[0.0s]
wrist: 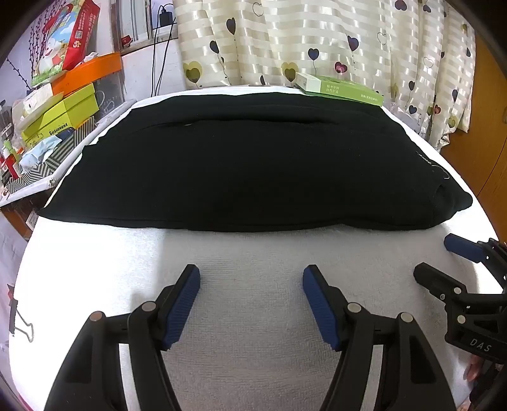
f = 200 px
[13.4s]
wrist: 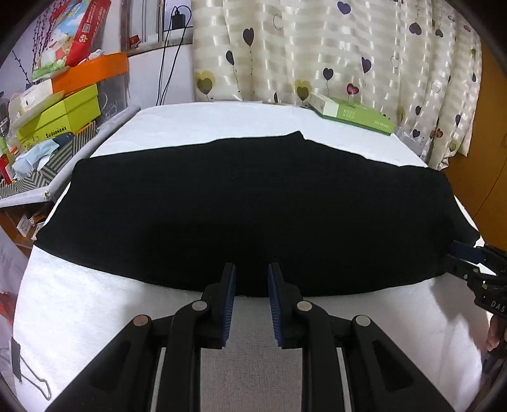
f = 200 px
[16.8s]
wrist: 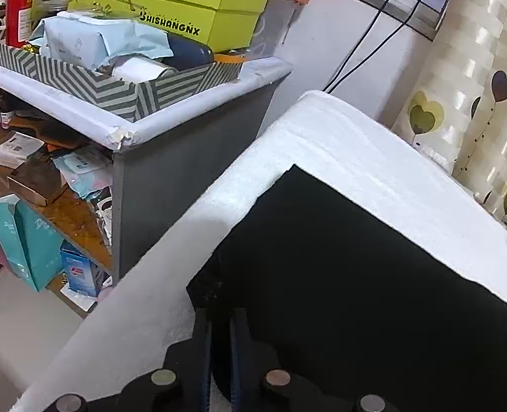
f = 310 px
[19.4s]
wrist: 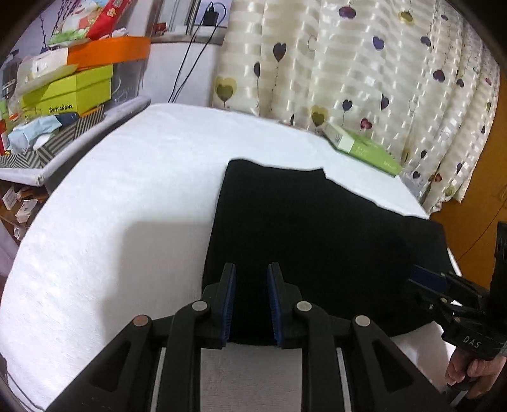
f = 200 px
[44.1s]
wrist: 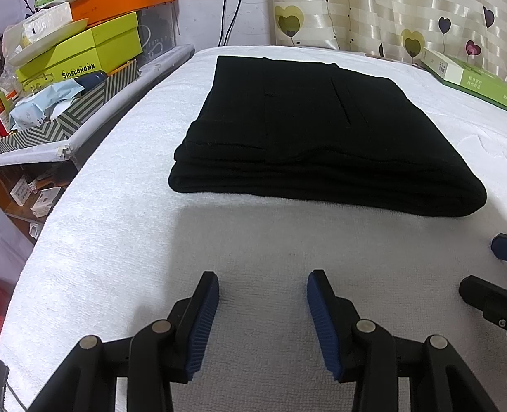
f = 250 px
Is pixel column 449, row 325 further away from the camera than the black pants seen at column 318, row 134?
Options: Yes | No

No

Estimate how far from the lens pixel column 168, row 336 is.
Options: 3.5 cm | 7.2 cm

7.2 cm

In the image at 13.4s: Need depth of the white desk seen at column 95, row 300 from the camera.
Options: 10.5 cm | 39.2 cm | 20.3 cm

10.5 cm

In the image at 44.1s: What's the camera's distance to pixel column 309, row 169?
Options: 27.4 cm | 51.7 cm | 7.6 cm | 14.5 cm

14.5 cm

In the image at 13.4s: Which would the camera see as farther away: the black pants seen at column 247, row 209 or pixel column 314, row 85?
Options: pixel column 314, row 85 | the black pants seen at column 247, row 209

pixel column 314, row 85

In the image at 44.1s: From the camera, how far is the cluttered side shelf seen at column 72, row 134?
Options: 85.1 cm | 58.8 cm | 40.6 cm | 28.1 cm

28.1 cm

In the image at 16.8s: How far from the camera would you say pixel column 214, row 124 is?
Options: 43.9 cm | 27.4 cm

43.9 cm

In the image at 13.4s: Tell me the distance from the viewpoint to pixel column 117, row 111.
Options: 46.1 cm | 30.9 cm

46.1 cm

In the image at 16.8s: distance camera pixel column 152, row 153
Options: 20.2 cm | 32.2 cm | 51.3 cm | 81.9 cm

32.2 cm

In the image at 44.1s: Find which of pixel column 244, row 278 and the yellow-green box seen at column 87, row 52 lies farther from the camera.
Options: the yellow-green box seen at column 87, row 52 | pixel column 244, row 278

the yellow-green box seen at column 87, row 52

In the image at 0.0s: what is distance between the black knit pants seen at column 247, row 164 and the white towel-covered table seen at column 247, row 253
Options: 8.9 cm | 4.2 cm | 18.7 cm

8.9 cm

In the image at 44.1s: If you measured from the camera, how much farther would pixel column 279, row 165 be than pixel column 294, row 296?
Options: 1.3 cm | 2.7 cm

2.7 cm

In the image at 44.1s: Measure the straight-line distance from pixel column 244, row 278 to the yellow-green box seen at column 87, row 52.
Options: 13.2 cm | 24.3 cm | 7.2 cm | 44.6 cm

44.6 cm

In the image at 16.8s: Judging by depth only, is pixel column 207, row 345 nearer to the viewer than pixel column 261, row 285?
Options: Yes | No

Yes

